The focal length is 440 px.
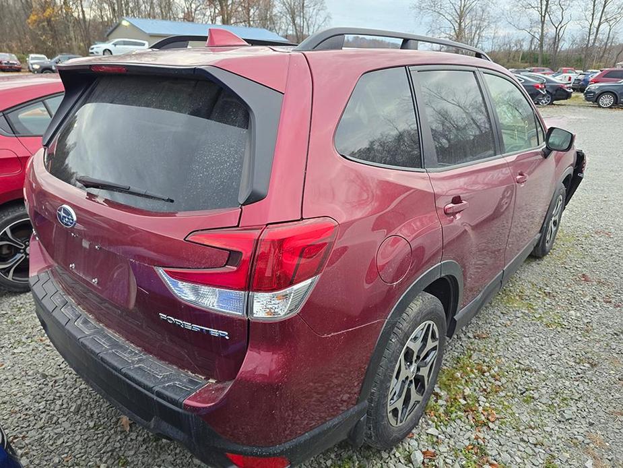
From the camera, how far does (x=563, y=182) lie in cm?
441

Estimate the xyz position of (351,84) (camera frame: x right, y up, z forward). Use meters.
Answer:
(0.16, 0.60, 1.77)

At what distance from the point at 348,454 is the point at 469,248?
1.23 meters

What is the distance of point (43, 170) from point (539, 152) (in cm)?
333

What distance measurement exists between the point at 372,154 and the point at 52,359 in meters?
2.47

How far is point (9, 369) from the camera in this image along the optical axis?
9.11 feet

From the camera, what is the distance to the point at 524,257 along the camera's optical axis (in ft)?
11.7

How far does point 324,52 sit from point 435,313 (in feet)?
4.32

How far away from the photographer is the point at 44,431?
91.4 inches

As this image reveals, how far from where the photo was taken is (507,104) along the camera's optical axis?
312cm

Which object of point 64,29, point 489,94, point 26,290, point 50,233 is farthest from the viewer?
point 64,29

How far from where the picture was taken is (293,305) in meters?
1.44

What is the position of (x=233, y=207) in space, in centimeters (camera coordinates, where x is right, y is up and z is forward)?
(-25, 9, 145)

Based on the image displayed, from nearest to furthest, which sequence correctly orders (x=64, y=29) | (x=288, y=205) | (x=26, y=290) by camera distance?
(x=288, y=205), (x=26, y=290), (x=64, y=29)

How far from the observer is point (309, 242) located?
4.74ft

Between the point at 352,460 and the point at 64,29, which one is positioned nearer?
the point at 352,460

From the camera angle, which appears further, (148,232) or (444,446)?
(444,446)

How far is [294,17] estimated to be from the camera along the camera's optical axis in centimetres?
6266

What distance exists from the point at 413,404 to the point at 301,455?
860 millimetres

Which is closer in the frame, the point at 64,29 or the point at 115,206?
the point at 115,206

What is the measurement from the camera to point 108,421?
2.38 m

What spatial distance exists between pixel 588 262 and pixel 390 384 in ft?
11.7

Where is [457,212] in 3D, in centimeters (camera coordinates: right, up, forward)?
(72, 11, 220)
